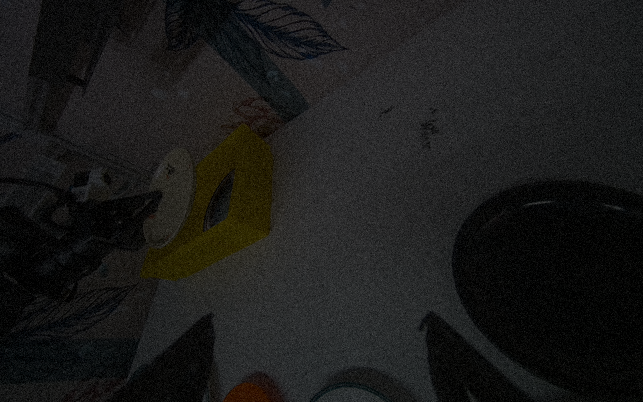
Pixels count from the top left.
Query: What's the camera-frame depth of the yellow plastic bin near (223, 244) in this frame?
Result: ~455mm
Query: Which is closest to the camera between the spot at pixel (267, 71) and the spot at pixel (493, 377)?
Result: The spot at pixel (493, 377)
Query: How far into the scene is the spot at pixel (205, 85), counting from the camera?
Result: ~538mm
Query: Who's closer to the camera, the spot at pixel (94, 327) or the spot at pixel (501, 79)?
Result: The spot at pixel (501, 79)
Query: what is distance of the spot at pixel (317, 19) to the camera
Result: ~425mm
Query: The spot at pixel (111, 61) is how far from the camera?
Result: ~495mm
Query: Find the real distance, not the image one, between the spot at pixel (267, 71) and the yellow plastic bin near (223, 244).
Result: ~366mm
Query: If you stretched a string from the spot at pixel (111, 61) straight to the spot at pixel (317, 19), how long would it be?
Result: ~461mm
